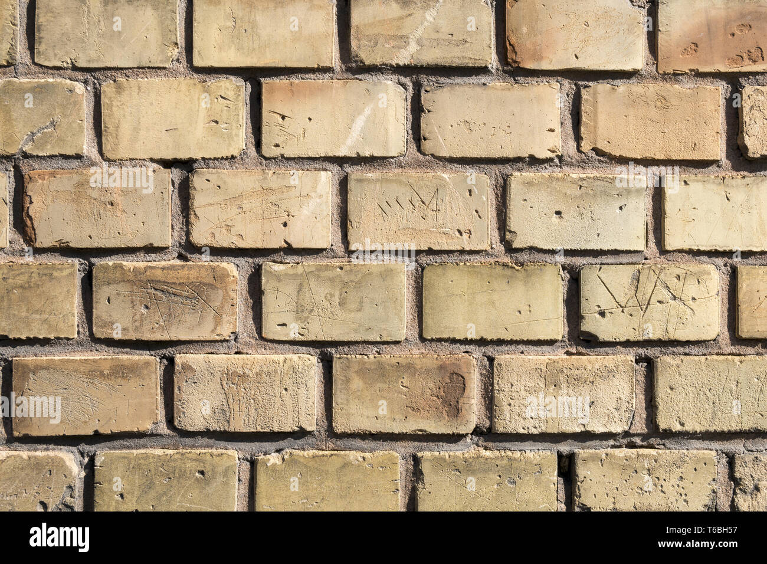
Q: I want to know how far the weathered brick at (87, 394) is from the camera. [inches] Format: JSON
A: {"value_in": 22.1}
